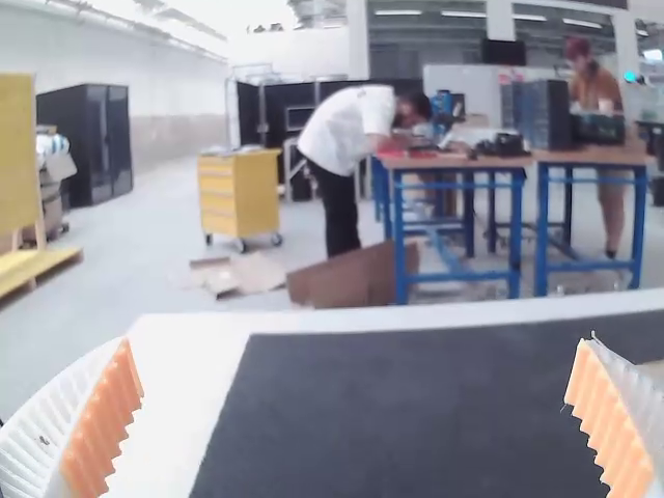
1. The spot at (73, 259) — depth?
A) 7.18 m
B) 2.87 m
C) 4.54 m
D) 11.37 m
C) 4.54 m
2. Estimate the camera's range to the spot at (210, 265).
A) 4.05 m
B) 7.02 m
A) 4.05 m
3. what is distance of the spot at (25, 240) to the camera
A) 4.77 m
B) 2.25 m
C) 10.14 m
A) 4.77 m
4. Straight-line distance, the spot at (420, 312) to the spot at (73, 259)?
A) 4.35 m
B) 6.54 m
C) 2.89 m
A) 4.35 m
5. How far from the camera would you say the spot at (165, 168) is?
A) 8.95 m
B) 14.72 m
A) 8.95 m
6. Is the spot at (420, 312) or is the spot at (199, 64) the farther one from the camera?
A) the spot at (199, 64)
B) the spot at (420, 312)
A) the spot at (199, 64)
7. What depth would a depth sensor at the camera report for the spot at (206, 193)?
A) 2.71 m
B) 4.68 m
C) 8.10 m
B) 4.68 m
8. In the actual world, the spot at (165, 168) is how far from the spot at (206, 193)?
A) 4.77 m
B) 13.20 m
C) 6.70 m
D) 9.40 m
A) 4.77 m
